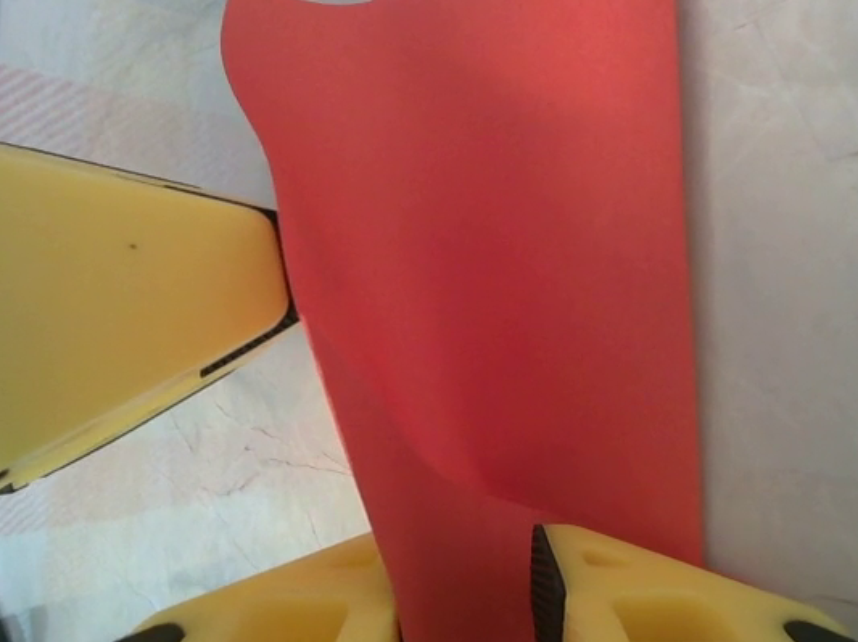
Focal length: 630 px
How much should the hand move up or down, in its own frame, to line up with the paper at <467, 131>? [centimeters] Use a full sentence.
The up/down offset of the paper at <467, 131> from the tool axis, in the gripper frame, is 5 cm up.

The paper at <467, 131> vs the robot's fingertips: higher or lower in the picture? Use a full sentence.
The paper at <467, 131> is higher in the picture.

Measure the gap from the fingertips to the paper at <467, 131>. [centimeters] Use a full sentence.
Measured at the fingertips, my distance to the paper at <467, 131> is 7 cm.

